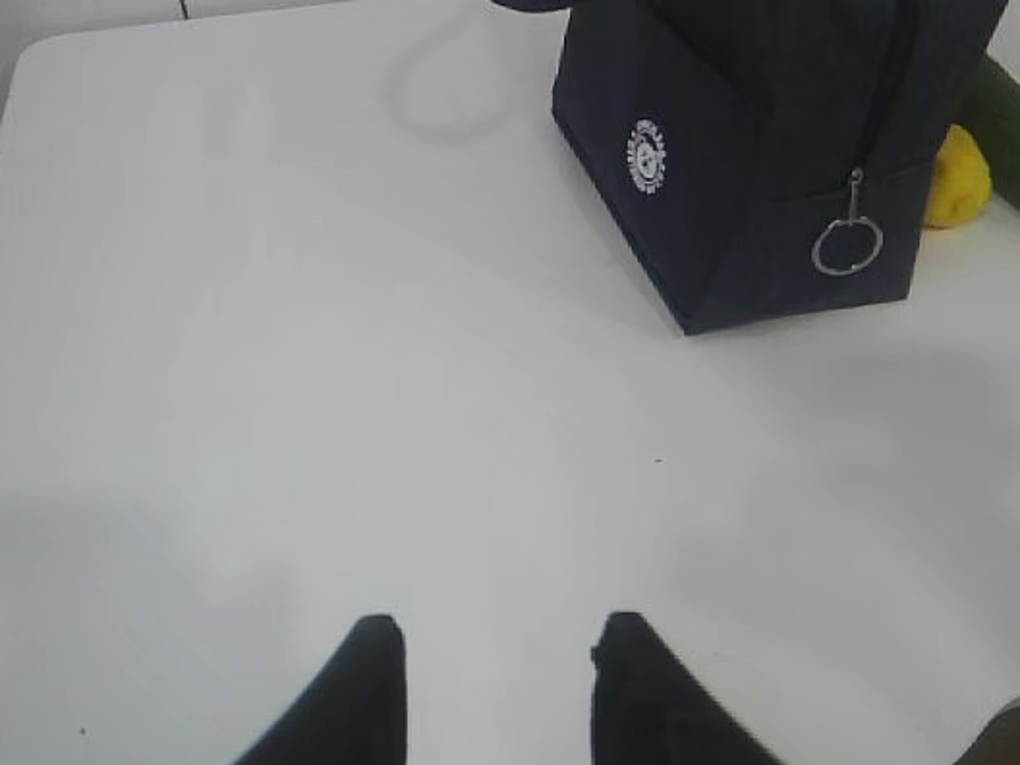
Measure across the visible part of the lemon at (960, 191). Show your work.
Physical span ≈ 4.1 cm
Endpoints: (955, 225), (971, 136)
Span in the image = √((971 - 955)² + (225 - 136)²) = 90 px
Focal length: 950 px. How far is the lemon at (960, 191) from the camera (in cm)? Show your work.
Depth = focal length × physical span / span in the image = 950 × 4.1 / 90 = 43.3 cm
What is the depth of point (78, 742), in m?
0.313
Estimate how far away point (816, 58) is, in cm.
33.5
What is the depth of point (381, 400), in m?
0.399
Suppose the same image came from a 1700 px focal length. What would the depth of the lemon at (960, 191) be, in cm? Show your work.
Depth = focal length × physical span / span in the image = 1700 × 4.1 / 90 = 77.4 cm
